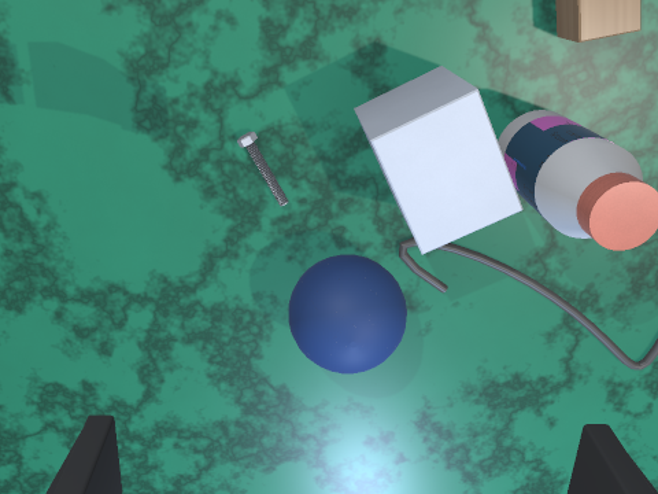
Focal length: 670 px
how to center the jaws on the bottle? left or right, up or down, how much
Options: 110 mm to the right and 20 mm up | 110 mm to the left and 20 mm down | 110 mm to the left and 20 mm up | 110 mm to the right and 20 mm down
110 mm to the right and 20 mm up
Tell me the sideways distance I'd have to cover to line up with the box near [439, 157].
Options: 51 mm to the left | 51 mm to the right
51 mm to the right
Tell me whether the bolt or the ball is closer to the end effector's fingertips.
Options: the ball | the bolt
the ball
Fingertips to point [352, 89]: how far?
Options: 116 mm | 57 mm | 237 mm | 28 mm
237 mm
